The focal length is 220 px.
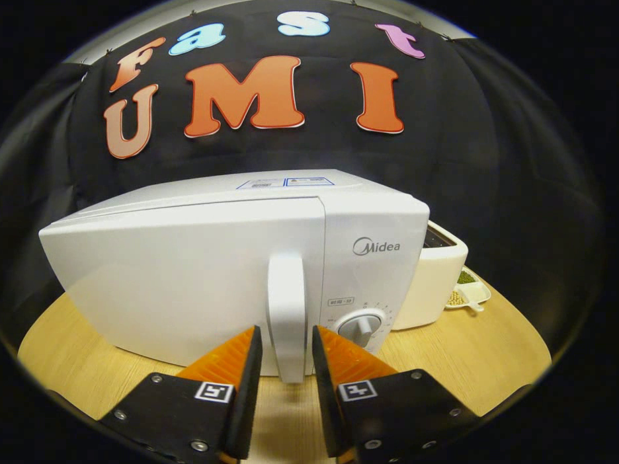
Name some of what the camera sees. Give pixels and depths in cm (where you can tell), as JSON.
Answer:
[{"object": "round dial", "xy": [360, 326], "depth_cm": 15.4}, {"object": "small white dish", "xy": [469, 293]}, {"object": "white microwave", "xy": [172, 278], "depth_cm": 13.0}]

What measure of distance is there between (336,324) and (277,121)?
0.579 metres

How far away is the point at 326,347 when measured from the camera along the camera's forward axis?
0.107 metres

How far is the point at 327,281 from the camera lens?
0.141m

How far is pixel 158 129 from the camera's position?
1.590 ft

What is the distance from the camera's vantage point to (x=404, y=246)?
0.451 feet

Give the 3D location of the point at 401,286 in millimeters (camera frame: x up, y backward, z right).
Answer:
(-47, -153, 73)

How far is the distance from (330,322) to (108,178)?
0.916 m

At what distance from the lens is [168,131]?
0.492 meters

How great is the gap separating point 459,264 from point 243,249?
27.5cm

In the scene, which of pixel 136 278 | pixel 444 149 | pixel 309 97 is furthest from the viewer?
pixel 444 149

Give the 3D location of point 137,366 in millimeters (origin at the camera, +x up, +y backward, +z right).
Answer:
(-228, -176, -246)

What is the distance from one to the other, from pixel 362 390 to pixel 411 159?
69.5 cm

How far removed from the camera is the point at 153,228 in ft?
0.376

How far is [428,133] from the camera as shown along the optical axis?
21.92 inches

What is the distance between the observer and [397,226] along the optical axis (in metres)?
0.131

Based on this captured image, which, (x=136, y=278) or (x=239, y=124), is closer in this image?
(x=136, y=278)

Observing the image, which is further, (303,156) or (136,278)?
(303,156)
